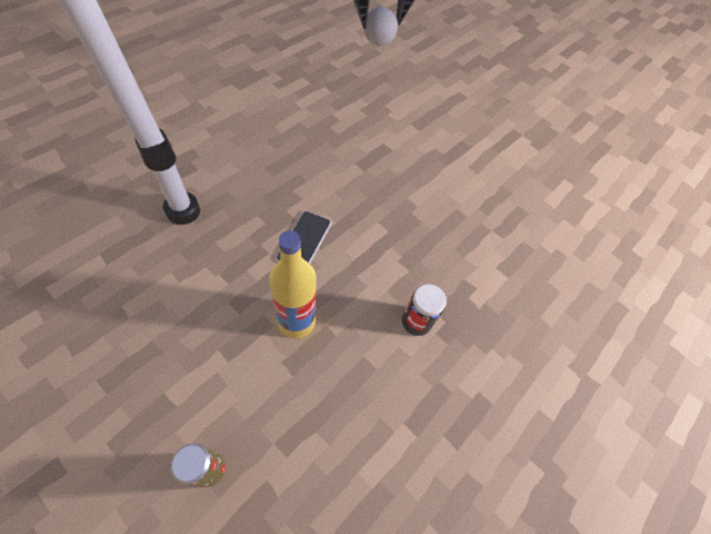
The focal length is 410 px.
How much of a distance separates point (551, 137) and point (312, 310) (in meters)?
0.900

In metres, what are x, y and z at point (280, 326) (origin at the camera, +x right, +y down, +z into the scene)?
(-0.145, 0.115, 0.793)

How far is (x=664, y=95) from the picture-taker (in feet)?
4.377

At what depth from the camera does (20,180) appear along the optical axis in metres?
0.942

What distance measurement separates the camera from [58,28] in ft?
4.008

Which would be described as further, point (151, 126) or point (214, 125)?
point (214, 125)

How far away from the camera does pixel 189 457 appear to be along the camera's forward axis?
57.8cm

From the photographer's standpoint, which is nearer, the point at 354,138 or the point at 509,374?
the point at 509,374

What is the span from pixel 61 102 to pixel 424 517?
1287mm

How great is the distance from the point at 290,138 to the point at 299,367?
61.4 centimetres

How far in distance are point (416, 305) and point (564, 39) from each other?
127.7 centimetres

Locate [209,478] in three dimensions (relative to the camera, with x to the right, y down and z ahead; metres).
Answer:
(-0.218, 0.316, 0.611)

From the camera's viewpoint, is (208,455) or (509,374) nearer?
(208,455)

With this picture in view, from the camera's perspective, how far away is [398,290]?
0.890 m

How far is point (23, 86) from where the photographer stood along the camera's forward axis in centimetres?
109.1

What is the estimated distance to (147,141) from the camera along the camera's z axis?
0.725 metres

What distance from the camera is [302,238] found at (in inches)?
36.39
